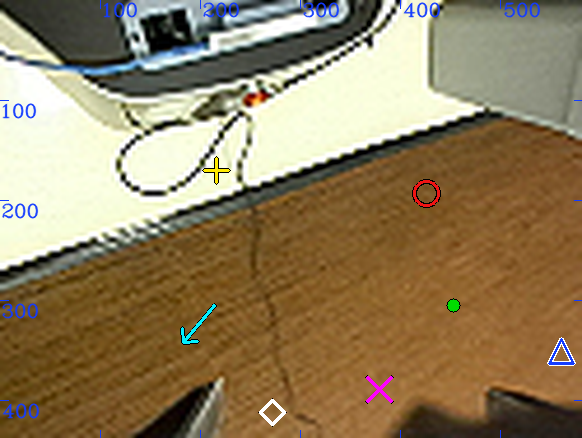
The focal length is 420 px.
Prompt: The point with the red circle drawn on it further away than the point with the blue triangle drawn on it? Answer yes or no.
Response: No.

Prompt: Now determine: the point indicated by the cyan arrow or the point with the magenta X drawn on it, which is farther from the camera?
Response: point with the magenta X drawn on it

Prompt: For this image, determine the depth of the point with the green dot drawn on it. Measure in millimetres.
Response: 1423

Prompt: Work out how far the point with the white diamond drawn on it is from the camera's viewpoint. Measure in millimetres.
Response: 1107

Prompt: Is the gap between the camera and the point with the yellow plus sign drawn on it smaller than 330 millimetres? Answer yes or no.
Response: No.

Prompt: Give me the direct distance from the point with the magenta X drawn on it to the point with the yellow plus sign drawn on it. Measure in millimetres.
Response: 936

